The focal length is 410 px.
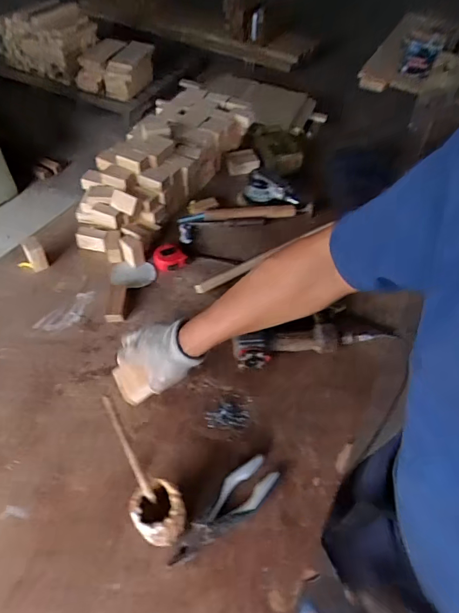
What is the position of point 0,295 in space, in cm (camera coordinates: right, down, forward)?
(-46.3, -2.1, 82.3)

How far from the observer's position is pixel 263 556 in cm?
55.8

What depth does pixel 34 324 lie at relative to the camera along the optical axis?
0.795m

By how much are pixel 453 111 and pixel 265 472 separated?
136.0 centimetres

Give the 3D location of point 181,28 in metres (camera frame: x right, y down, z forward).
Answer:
(-0.230, -1.336, 1.954)

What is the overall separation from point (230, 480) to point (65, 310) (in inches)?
18.23

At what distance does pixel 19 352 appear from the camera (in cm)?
75.4

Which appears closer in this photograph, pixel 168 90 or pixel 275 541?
pixel 275 541

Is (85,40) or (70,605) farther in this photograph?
(85,40)

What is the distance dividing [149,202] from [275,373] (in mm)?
490

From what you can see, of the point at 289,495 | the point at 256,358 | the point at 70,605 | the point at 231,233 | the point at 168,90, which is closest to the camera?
the point at 70,605

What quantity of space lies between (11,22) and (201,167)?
5.103 ft

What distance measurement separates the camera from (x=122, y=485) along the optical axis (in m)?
0.615

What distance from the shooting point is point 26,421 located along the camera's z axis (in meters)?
0.677

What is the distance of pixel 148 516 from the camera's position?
540 mm

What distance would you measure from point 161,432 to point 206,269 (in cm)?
37.2

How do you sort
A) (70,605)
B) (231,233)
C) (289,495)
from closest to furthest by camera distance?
(70,605), (289,495), (231,233)

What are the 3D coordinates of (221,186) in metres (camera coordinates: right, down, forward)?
(-0.020, -0.302, 1.022)

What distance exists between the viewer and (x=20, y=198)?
66.10 inches

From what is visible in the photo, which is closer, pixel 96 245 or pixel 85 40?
pixel 96 245

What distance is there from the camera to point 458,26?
1.386 m

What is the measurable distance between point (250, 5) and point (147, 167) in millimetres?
1759

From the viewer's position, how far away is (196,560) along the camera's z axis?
55.0cm
